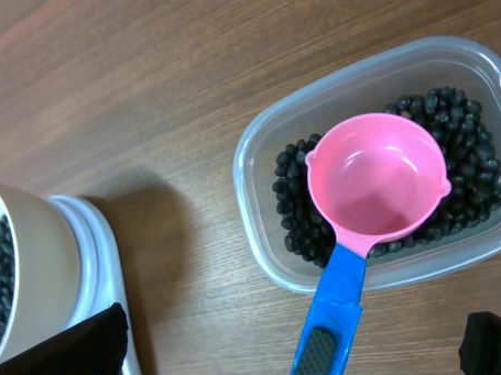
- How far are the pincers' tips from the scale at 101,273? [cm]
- My estimate: 28.9 cm.
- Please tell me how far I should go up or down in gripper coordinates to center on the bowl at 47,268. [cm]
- Shift 9.0 cm down.
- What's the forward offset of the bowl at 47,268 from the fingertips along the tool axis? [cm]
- 14.8 cm forward.
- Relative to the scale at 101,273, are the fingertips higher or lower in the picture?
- The fingertips are lower in the picture.
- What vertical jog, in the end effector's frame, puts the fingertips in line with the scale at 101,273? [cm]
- Go 12.4 cm down.
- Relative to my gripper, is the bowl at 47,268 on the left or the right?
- Going by the photo, left.
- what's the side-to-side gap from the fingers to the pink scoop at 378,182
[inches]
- It's 1.9 in to the right.
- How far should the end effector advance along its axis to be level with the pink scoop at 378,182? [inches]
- About 5.4 in along the axis.
